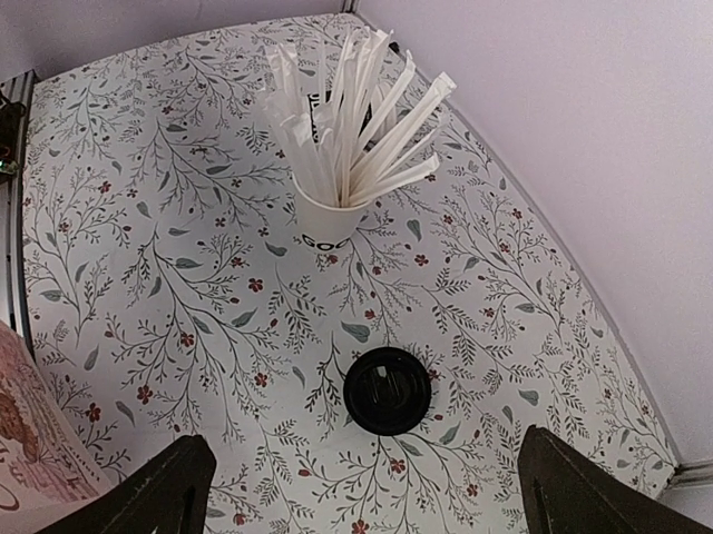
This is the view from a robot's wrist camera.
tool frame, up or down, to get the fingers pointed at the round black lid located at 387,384 In the tool frame, pointing straight at the round black lid located at 387,384 requires the gripper to move down.
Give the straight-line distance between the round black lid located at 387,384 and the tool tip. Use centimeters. The fingertips are 29.7 cm from the round black lid located at 387,384.
